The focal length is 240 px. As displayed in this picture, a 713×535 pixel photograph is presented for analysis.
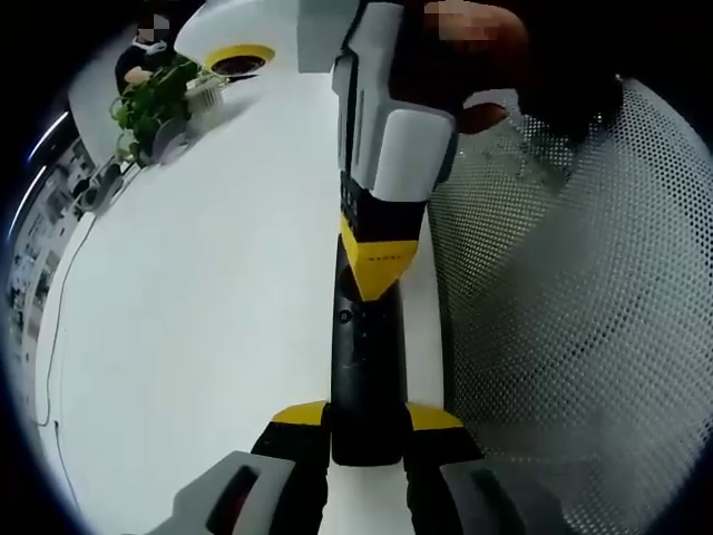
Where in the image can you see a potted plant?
(156, 100)

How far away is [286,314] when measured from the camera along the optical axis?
15.1 cm

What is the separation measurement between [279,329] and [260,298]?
0.029m

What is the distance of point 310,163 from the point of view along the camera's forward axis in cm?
23.5

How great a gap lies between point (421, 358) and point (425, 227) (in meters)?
0.101

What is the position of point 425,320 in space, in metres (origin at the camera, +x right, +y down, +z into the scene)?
(0.036, 0.022, 0.144)

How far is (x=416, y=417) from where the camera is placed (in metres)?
0.087

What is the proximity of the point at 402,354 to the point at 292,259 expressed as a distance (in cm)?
10.7

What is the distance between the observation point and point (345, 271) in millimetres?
137

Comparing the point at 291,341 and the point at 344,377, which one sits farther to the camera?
the point at 291,341

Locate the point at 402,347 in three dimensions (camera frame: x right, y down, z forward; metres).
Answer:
(0.019, 0.034, 0.127)

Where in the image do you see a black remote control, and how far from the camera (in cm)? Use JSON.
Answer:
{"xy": [363, 379], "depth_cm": 10.8}

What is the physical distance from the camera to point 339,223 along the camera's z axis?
0.612 ft

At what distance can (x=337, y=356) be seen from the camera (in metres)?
0.120

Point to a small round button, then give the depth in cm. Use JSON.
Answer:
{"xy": [345, 315], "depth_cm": 12.9}

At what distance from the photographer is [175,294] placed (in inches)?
6.26

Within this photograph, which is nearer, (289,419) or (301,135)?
(289,419)

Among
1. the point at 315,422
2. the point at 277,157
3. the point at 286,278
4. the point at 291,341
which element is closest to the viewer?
the point at 315,422

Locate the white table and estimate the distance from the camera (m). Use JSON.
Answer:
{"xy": [201, 290], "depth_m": 0.161}

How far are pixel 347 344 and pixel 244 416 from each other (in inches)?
3.34

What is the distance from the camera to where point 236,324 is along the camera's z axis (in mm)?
147
